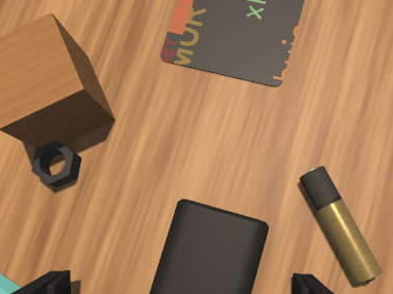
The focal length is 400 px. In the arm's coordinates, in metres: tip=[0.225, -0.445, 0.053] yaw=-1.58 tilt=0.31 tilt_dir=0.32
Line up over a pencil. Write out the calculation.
Pencil: at (3, 286)
Going straight down, the gripper lands at: (185, 284)
Gap right in the picture ≈ -0.069 m
Gap up in the picture ≈ -0.002 m
Picture right, in the arm's axes = (cos(yaw), sin(yaw)) = (cos(-1.58), sin(-1.58)) = (-0.009, -1.000)
Picture up, in the arm's axes = (-sin(yaw), cos(yaw)) = (1.000, -0.009)
Move = gap right × picture right + gap up × picture up = -0.069 × (-0.009, -1.000) + (-0.002) × (1.000, -0.009) = (-0.001, 0.069) m
New position = tip + move = (0.225, -0.445) + (-0.001, 0.069) = (0.224, -0.376) m
Distance to move = √((-0.001)² + 0.069²) = 0.069 m
Lined up before the move (within 0.02 m)? 0.069 ≥ 0.02, so no
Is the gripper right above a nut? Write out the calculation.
Nut: at (45, 161)
Going straight down, the gripper lands at: (185, 284)
Gap right in the picture ≈ -0.059 m
Gap up in the picture ≈ 0.048 m
Picture right, in the arm's axes = (cos(yaw), sin(yaw)) = (cos(-1.58), sin(-1.58)) = (-0.009, -1.000)
Picture up, in the arm's axes = (-sin(yaw), cos(yaw)) = (1.000, -0.009)
Move = gap right × picture right + gap up × picture up = -0.059 × (-0.009, -1.000) + 0.048 × (1.000, -0.009) = (0.049, 0.059) m
New position = tip + move = (0.225, -0.445) + (0.049, 0.059) = (0.274, -0.386) m
Distance to move = √(0.049² + 0.059²) = 0.077 m
Lined up (within 0.02 m)? 0.077 ≥ 0.02, so no
